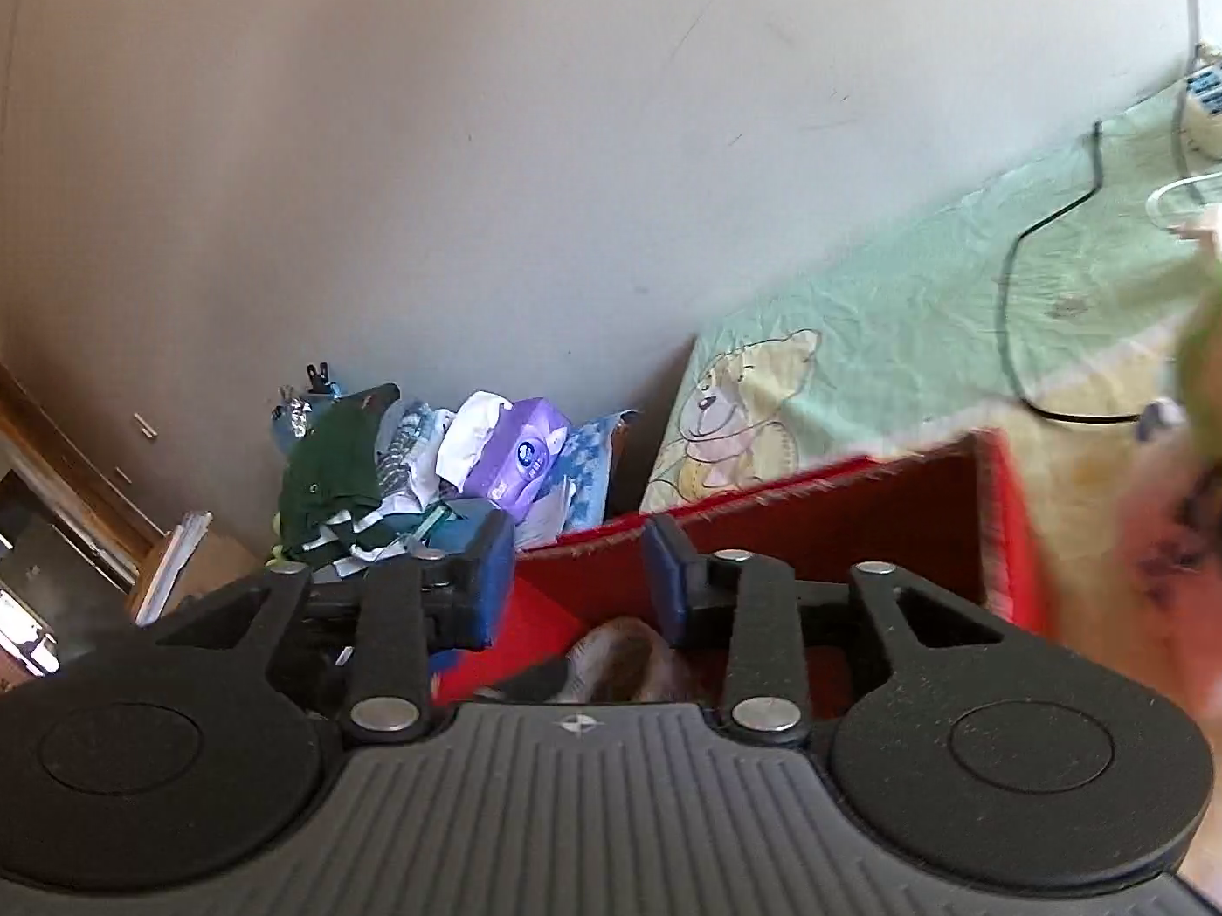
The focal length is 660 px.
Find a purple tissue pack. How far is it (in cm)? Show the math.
Pixel: (509, 470)
Endpoints: (488, 438), (548, 470)
Apparent size = sqrt((548 - 488)^2 + (470 - 438)^2) = 68 px
Physical size: about 7.9 cm
Depth = focal length * physical size / apparent size = 660 * 7.9 / 68 = 76.7 cm
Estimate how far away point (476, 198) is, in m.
0.748
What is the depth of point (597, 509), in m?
0.635
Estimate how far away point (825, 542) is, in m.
0.224
